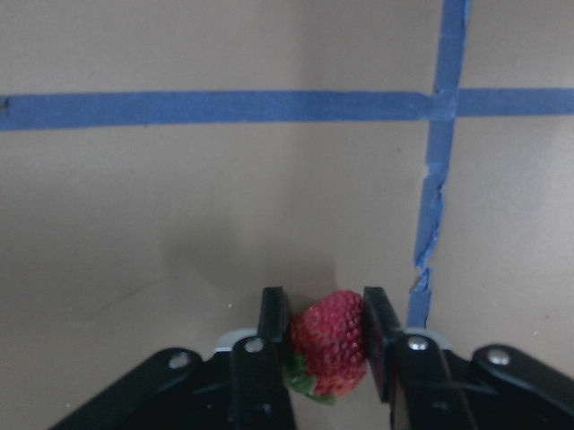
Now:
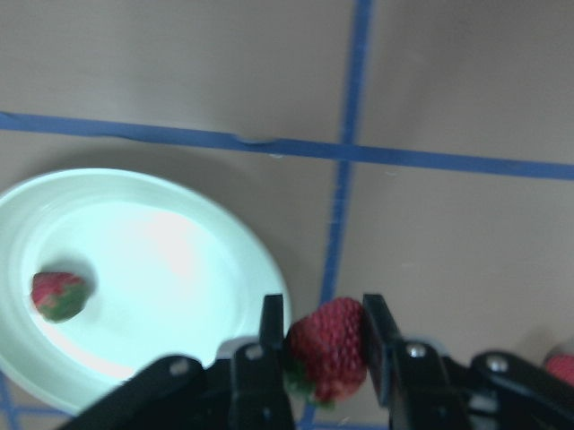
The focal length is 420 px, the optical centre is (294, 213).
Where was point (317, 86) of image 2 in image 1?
out of view
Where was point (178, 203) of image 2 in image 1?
out of view
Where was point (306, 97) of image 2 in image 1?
out of view
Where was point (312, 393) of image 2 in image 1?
moved
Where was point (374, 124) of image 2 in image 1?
out of view
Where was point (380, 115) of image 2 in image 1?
out of view
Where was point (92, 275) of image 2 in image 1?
out of view
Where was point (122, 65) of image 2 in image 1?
out of view
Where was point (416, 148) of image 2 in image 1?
out of view
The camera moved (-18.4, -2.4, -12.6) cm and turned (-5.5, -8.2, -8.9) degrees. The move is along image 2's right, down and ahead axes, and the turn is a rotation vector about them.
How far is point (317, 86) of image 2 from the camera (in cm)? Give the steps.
Match in image 1: out of view, so can't triangulate
Depth ≈ 23.1 cm
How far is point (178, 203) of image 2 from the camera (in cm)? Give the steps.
Match in image 1: out of view, so can't triangulate
Depth ≈ 23.9 cm
